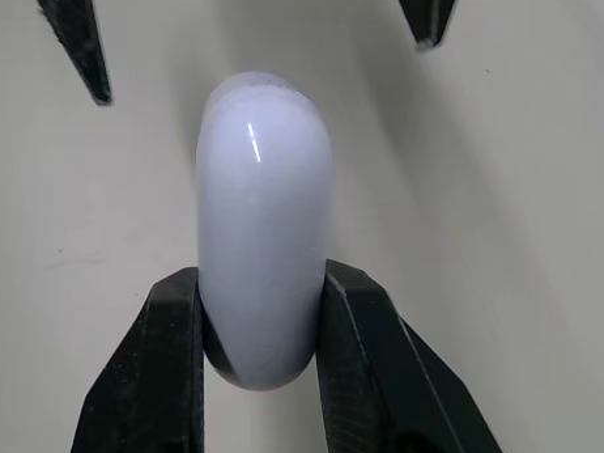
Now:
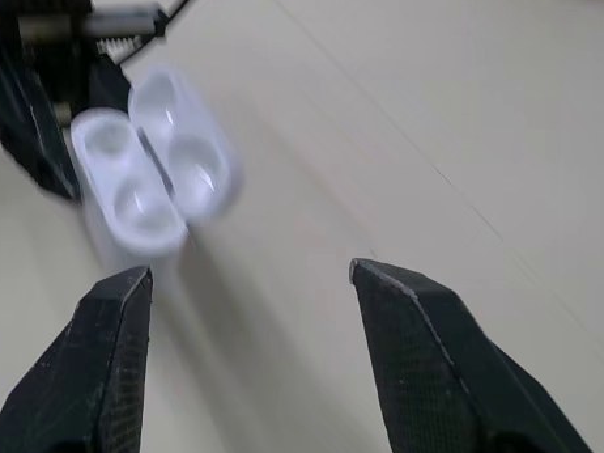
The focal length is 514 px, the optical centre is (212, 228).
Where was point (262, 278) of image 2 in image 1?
[473, 134]
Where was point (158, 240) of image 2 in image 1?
moved
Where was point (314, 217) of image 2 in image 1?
[561, 59]
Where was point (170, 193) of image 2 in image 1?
moved
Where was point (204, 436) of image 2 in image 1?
hidden
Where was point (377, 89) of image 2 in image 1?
out of view
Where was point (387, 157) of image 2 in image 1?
out of view
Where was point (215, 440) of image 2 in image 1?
hidden
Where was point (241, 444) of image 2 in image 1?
hidden
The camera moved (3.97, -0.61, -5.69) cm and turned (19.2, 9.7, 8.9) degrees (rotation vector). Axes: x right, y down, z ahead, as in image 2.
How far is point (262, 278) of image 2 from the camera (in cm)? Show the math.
Same point in image 1: (473, 134)
Lens distortion: small
Without the rotation = (473, 134) rotated by (-19.2, -9.7, -8.9) degrees = (365, 278)
Parallax in x = 365 - 262 = 103 px
Pixels from centre = 365 - 212 = 153 px
Depth = (focal length · move right - pixels from centre · move ahead) / parallax = (514 · 3.97 - 153 · (-5.69)) / 103 = (2040.58 - (-870.57)) / 103 = 2911.15 / 103 = 28.3 cm
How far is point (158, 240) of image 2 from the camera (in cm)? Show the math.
Same point in image 1: it moved, so can't triangulate
Estimated depth ≈ 13.1 cm
